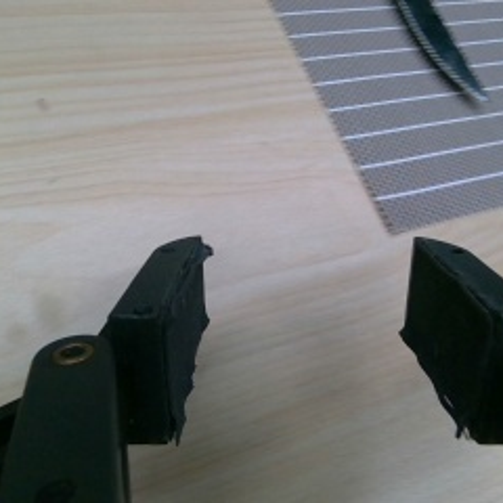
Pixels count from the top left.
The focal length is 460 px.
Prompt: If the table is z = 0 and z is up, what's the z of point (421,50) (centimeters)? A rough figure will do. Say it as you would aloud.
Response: Zero centimetres

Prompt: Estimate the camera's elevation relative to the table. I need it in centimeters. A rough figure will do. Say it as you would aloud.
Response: Twelve centimetres

